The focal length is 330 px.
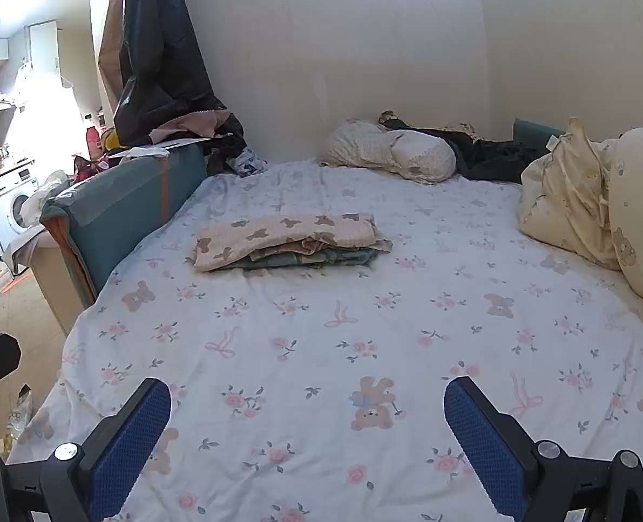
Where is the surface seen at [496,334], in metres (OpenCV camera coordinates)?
(0.240, 0.095, 0.400)

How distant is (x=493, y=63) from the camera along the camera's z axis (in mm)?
1367

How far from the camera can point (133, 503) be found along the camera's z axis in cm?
21.1

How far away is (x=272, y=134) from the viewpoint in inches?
60.14

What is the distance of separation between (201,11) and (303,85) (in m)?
0.64

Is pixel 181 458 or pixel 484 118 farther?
pixel 484 118

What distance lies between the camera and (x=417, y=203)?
88.4cm

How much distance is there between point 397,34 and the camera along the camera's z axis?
53.08 inches

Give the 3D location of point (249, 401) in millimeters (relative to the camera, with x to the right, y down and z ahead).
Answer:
(-81, 158, 345)

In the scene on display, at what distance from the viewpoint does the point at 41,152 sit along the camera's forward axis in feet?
6.64

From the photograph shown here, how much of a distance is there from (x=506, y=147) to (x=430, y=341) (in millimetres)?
1075

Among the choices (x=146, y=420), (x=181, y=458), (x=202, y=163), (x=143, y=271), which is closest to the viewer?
(x=146, y=420)

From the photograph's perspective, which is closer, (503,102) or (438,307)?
(438,307)

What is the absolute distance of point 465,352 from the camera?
0.38m

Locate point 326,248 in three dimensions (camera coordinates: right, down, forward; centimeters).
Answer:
(0.9, -2.2, 58.5)

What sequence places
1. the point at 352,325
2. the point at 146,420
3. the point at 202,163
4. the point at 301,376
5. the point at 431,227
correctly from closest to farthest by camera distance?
the point at 146,420, the point at 301,376, the point at 352,325, the point at 431,227, the point at 202,163

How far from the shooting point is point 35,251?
26.11 inches

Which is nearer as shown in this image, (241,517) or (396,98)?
(241,517)

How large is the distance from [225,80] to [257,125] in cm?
28.1

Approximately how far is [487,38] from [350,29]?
75.5 cm

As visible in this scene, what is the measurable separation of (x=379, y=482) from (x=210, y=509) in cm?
15.5

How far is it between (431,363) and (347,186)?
2.633 feet

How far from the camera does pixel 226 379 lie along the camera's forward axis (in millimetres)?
375
